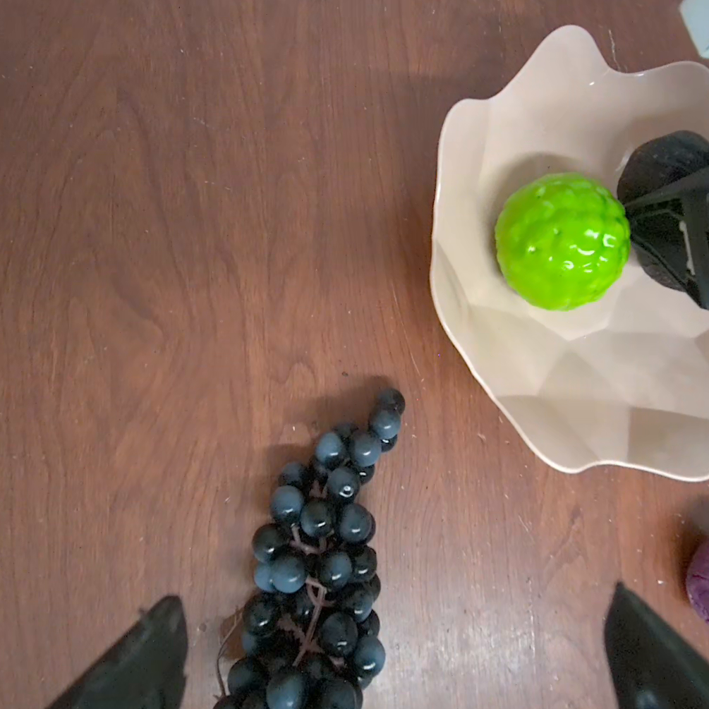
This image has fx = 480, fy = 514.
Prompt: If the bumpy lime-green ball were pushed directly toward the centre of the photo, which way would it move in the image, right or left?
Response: left

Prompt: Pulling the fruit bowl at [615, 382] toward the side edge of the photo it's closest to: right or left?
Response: right

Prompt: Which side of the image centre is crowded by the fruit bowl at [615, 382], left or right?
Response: right

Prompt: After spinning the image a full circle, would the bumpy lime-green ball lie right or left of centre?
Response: right

